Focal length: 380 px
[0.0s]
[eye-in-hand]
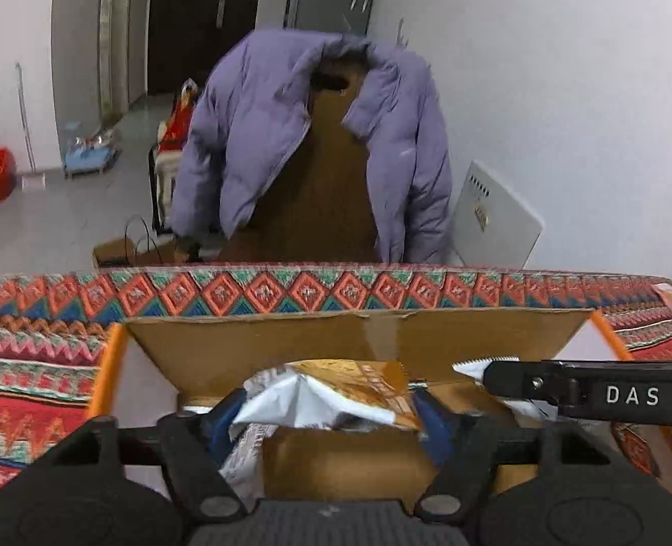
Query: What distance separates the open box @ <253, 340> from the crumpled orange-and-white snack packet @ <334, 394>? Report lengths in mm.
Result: approx. 87 mm
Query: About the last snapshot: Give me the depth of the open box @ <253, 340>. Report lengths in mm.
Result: approx. 202 mm
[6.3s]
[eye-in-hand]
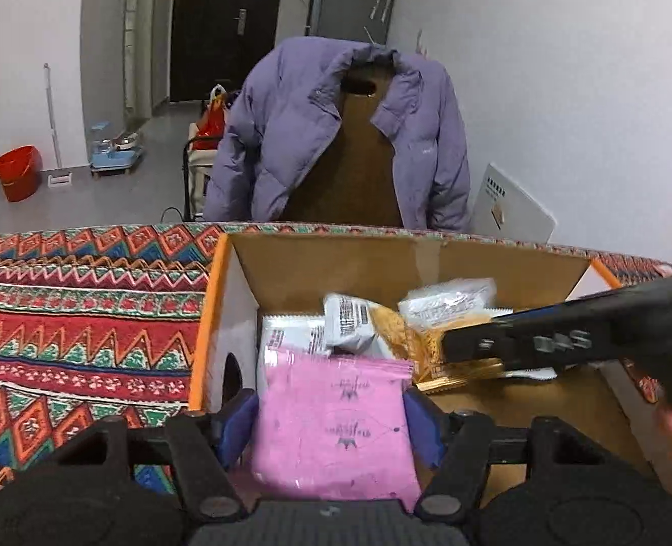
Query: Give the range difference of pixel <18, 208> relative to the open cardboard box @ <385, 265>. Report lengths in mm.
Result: approx. 1461 mm
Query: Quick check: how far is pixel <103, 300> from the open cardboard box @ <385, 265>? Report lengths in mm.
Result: approx. 225 mm
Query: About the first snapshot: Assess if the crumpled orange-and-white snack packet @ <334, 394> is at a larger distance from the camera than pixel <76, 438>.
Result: yes
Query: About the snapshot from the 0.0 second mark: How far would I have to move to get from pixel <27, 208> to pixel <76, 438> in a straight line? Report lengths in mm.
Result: approx. 2391 mm
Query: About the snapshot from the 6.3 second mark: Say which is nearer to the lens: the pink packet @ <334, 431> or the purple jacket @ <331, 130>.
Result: the pink packet
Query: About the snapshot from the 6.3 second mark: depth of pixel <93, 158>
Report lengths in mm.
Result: approx. 2042 mm
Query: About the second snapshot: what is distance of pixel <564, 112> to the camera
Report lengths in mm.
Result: approx. 886 mm
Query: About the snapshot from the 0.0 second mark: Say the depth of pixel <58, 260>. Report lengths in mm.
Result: approx. 1386 mm
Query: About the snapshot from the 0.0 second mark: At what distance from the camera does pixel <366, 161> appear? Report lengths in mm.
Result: approx. 881 mm
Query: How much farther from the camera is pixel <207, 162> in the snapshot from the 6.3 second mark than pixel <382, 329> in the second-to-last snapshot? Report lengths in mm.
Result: 934 mm
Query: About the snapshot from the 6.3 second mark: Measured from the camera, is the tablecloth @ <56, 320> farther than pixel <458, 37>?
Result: no
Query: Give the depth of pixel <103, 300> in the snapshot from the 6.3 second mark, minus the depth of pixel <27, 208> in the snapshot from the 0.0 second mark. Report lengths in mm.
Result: -1386 mm
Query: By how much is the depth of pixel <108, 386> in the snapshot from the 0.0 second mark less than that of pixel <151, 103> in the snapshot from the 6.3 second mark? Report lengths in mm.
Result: 3133 mm
